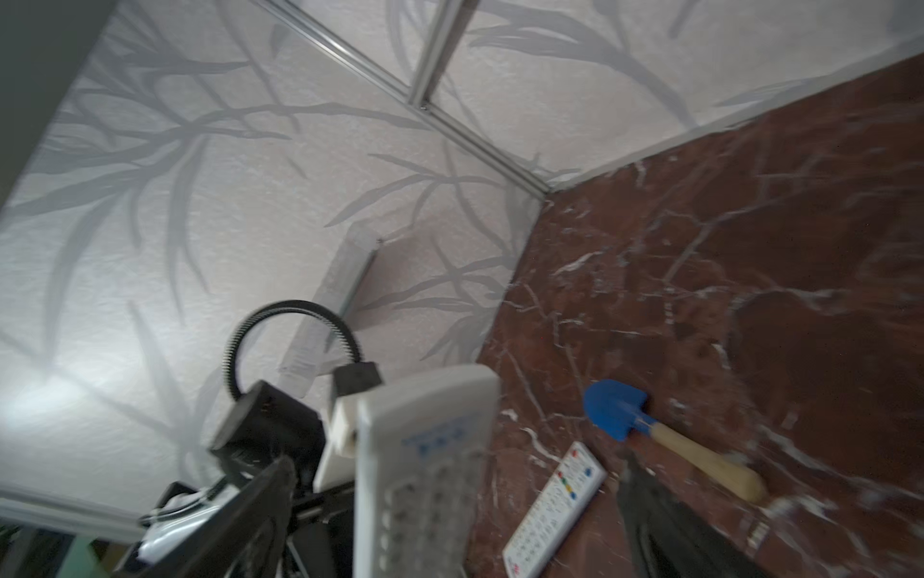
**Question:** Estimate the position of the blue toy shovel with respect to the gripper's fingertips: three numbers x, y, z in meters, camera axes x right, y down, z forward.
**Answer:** (0.202, 0.074, 0.305)

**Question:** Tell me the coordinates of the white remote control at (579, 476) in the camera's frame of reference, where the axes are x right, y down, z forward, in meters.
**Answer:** (0.155, 0.208, 0.391)

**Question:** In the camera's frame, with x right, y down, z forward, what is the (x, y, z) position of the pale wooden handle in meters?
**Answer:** (0.227, 0.137, 0.255)

